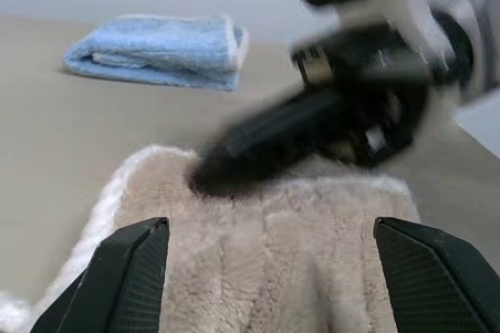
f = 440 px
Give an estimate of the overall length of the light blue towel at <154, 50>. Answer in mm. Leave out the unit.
165
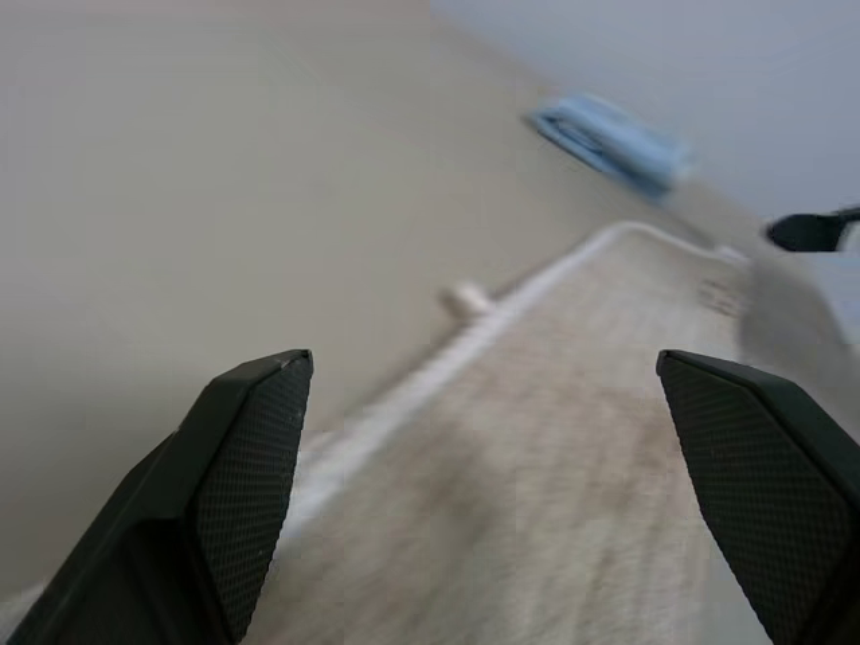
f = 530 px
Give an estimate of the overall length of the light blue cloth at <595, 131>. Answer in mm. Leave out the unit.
163
